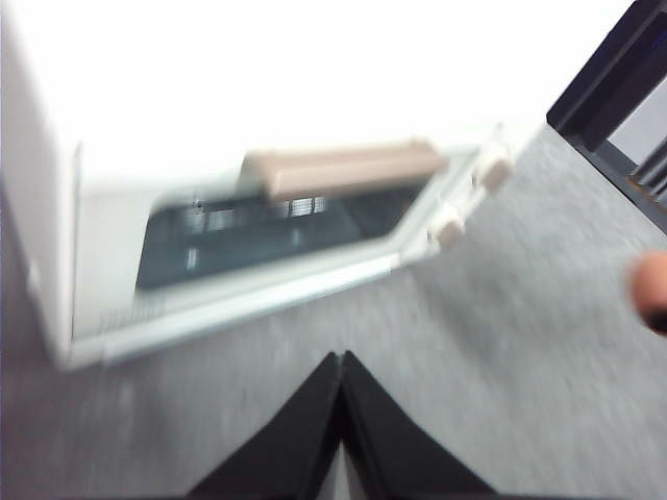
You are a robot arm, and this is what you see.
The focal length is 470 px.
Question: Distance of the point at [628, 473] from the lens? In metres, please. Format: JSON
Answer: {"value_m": 0.452}

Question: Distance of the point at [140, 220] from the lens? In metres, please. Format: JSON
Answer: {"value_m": 0.204}

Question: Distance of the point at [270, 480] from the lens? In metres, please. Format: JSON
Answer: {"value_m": 0.070}

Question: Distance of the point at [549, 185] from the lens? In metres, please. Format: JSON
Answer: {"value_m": 0.739}

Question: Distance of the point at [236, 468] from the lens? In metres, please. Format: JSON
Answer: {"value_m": 0.074}

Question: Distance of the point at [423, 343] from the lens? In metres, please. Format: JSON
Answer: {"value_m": 0.423}

